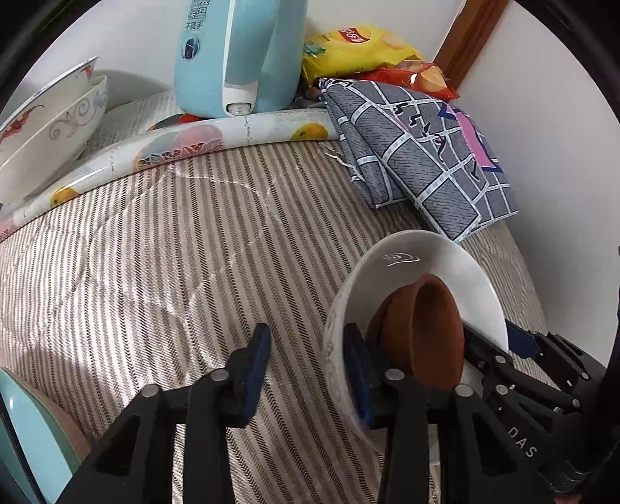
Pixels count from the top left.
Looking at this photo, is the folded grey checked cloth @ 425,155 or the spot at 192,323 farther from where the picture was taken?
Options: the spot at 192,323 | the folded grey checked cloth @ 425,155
the folded grey checked cloth @ 425,155
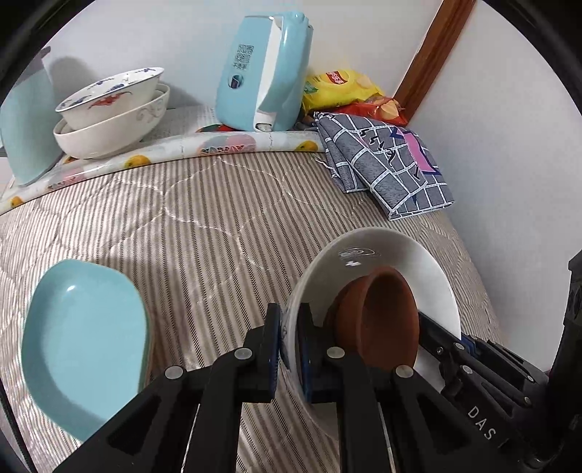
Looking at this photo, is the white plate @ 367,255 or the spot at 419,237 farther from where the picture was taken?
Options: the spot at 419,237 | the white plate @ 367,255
the spot at 419,237
